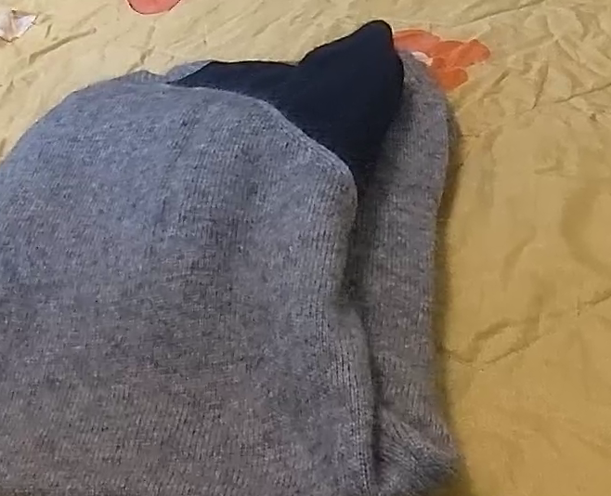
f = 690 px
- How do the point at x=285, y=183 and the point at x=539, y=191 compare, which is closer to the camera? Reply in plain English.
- The point at x=285, y=183 is in front.
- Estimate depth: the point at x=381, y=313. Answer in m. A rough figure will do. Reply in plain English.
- Approximately 0.21 m.
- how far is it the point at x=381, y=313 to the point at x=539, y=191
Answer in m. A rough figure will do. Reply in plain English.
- Close to 0.11 m.
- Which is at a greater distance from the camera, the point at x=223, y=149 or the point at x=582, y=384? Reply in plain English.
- The point at x=223, y=149, it's more distant.
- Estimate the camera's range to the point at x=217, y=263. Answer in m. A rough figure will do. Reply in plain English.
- Roughly 0.22 m.
